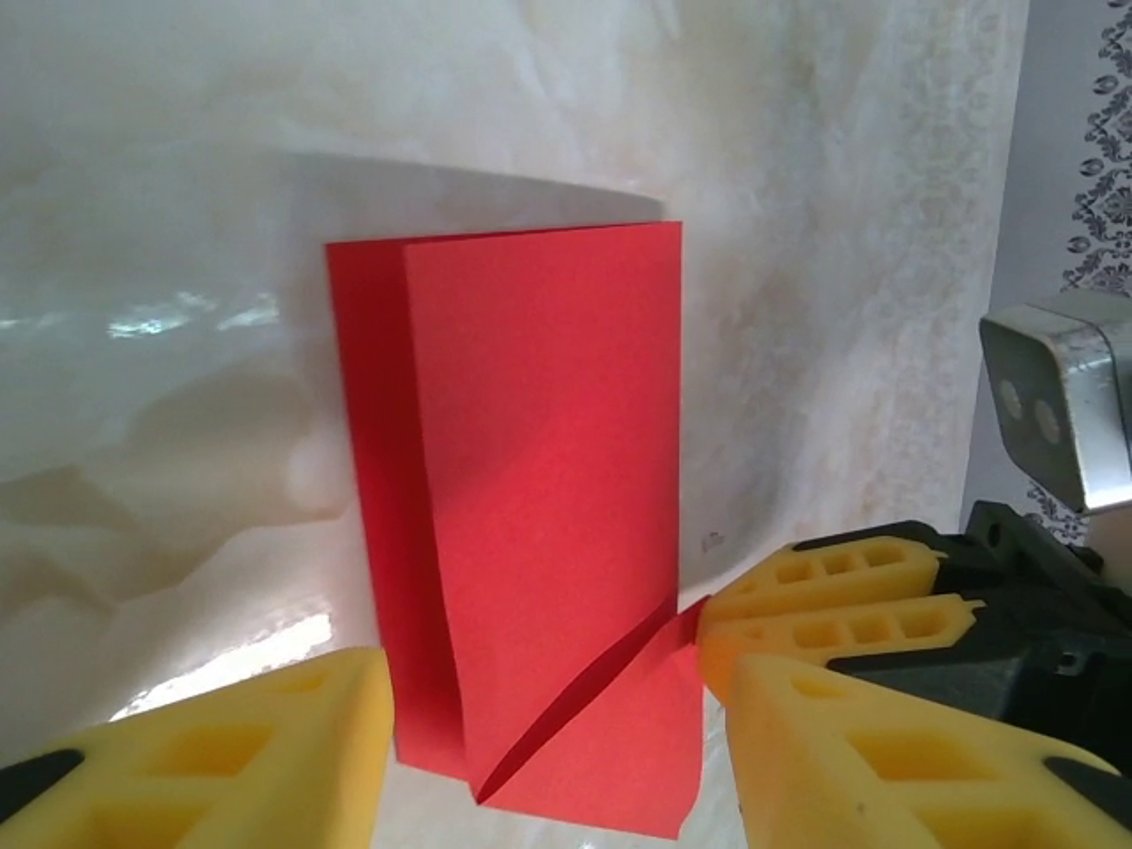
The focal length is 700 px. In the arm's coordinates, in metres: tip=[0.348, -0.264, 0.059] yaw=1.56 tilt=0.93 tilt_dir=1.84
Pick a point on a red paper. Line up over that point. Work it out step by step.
Red paper: at (513, 358)
Going straight down, the gripper lands at: (424, 622)
Error right in the image: about 0.020 m
Error up in the image: about 0.040 m
Image right, in the arm's axes = (cos(yaw), sin(yaw)) = (cos(1.56), sin(1.56)) = (0.011, 1.000)
Image up, in the arm's axes = (-sin(yaw), cos(yaw)) = (-1.000, 0.011)
Move = error right * image right + error up * image up = 0.020 * (0.011, 1.000) + 0.040 * (-1.000, 0.011) = (-0.040, 0.020) m
Target = tip + move = (0.348, -0.264) + (-0.040, 0.020) = (0.308, -0.244) m
Distance to move = sqrt((-0.040)^2 + 0.020^2) = 0.045 m
Lined up before the move (within 0.02 m)? 0.045 >= 0.02, so no
